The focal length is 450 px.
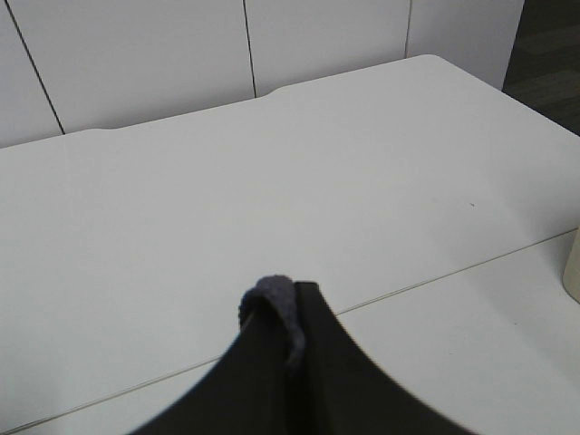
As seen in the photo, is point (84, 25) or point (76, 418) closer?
point (76, 418)

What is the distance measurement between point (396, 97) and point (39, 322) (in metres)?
0.74

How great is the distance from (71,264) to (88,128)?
0.40m

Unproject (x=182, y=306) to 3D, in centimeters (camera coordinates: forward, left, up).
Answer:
(54.9, 12.9, -13.4)

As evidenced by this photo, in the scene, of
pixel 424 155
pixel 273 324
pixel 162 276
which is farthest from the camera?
pixel 424 155

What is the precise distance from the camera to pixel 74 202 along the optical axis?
727 mm

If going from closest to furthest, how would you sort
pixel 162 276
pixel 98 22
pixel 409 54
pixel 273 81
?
pixel 162 276 < pixel 98 22 < pixel 273 81 < pixel 409 54

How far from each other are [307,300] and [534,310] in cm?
49.9

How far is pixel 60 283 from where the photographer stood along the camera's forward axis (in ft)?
1.95

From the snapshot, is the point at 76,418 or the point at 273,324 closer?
the point at 273,324

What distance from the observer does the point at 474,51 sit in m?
1.22

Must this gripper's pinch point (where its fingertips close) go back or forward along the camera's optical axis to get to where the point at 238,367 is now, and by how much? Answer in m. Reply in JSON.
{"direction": "back", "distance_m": 0.043}

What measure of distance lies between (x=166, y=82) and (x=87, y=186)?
28.9 centimetres

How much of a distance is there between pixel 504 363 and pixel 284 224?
1.058 ft

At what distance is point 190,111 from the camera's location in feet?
3.23

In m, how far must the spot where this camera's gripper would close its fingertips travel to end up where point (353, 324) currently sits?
0.41

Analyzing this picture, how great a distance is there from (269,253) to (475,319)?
263mm

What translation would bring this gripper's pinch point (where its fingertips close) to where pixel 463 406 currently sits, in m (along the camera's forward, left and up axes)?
(0.312, -0.168, -0.169)

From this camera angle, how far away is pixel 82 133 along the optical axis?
0.90m

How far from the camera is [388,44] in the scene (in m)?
1.08

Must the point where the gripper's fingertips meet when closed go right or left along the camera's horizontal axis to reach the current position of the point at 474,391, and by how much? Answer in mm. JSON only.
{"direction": "right", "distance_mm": 183}

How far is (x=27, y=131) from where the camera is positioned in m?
0.89

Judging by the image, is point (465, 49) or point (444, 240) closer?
point (444, 240)

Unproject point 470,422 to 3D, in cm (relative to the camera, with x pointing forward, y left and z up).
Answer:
(42.2, -17.0, -21.0)

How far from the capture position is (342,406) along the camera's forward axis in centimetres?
6.5

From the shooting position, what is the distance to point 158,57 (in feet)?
2.93

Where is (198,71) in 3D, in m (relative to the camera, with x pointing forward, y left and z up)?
(0.937, 0.187, 0.264)
